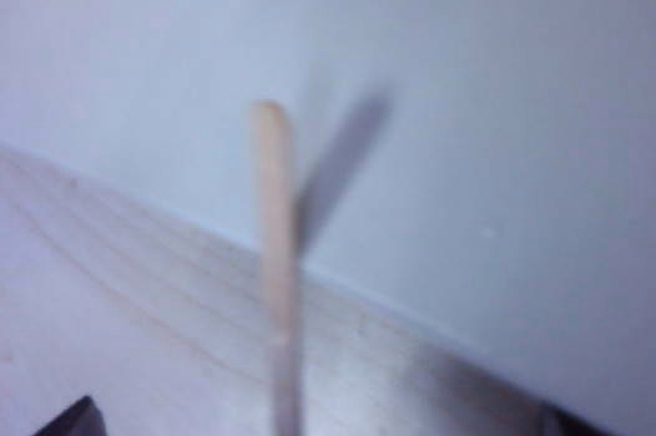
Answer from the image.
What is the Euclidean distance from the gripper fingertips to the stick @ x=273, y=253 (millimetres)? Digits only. 33
